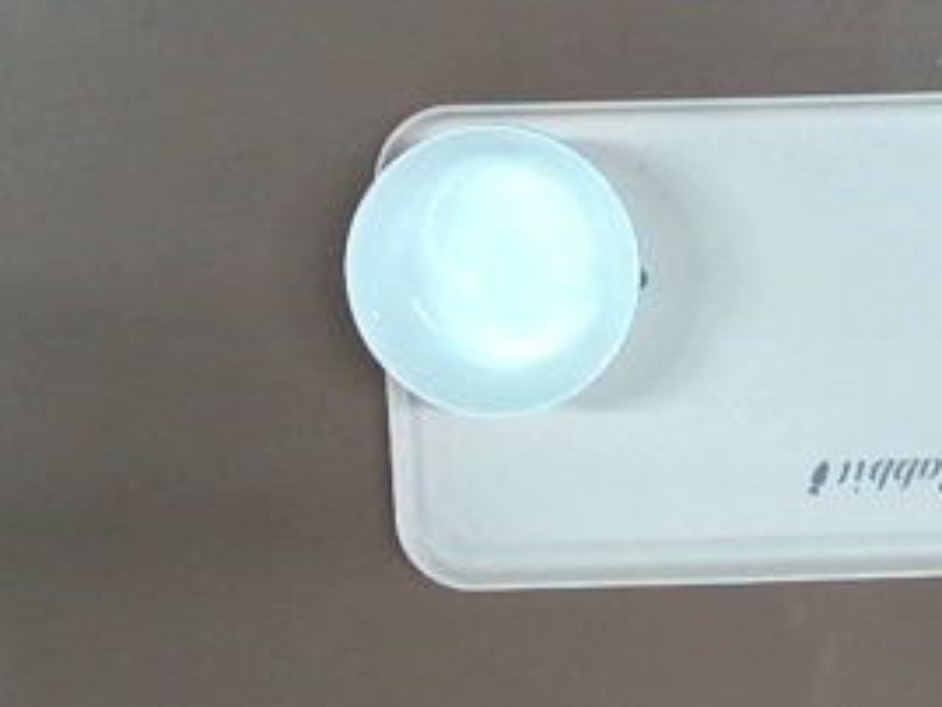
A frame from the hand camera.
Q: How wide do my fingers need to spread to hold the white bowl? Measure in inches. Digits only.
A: 4.7
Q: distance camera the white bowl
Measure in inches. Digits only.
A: 23.2
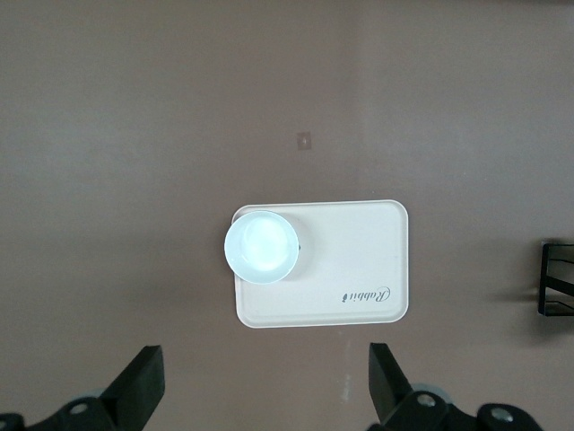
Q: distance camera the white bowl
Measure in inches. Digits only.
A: 23.4
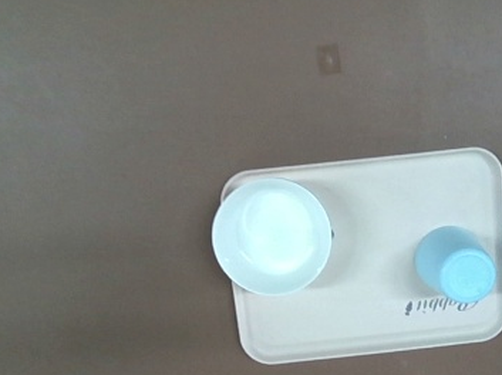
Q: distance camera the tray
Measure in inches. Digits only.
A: 24.7
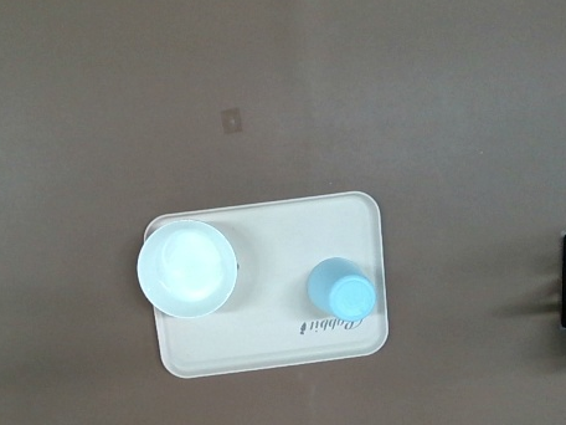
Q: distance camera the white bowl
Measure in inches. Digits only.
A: 24.1
